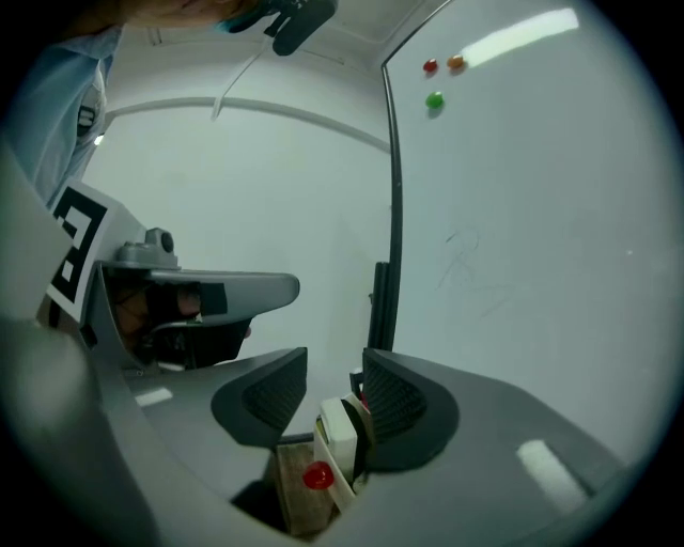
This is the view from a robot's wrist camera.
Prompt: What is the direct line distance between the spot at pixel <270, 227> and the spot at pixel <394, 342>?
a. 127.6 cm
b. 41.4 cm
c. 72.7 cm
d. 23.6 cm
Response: c. 72.7 cm

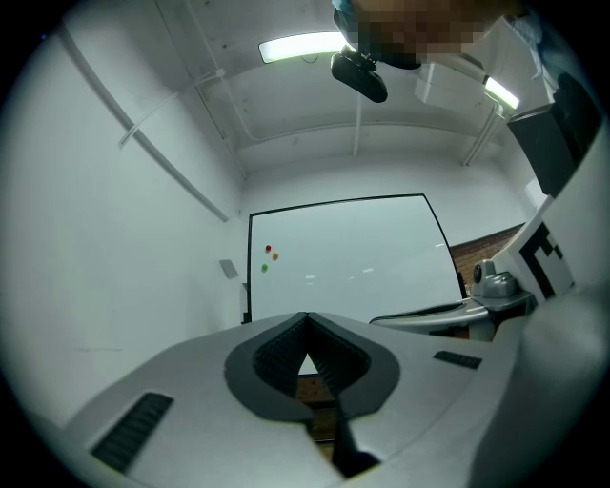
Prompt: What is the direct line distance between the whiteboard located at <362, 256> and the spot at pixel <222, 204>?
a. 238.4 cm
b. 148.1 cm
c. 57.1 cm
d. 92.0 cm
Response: b. 148.1 cm

